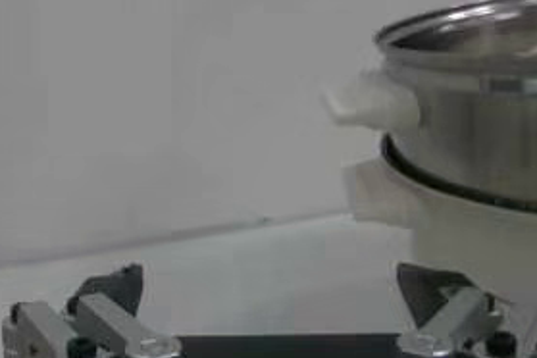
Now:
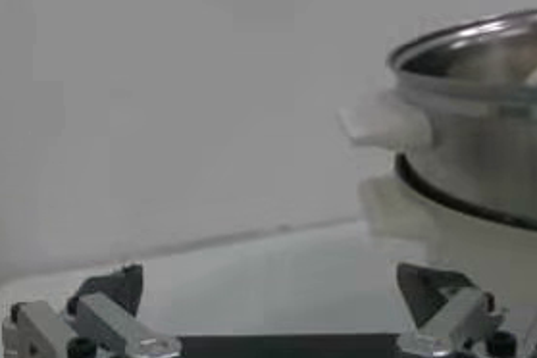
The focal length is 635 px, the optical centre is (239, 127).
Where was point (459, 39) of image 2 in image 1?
[446, 23]
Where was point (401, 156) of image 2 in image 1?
[387, 138]
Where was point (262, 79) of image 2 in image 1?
[247, 67]
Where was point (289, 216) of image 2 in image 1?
[273, 208]
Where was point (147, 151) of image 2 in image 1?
[127, 139]
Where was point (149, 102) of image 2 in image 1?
[130, 89]
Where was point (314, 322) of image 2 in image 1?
[296, 315]
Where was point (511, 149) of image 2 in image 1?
[501, 125]
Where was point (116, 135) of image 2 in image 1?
[96, 123]
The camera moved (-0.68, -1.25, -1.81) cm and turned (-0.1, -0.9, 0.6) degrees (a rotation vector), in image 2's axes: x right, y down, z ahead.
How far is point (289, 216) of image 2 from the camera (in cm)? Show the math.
Match in image 1: (273, 208)
Lens distortion: small
With the camera's turn undone = (273, 208) rotated by (0.1, 0.9, -0.6) degrees = (284, 207)
Parallax in y = 207 - 216 = -9 px, too small to triangulate
Depth by eye ≈ 70.9 cm
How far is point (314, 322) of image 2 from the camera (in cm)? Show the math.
Match in image 1: (296, 315)
Lens distortion: small
With the camera's turn undone = (296, 315) rotated by (0.1, 0.9, -0.6) degrees = (308, 313)
Parallax in y = 313 - 322 = -9 px, too small to triangulate
Depth by eye ≈ 52.7 cm
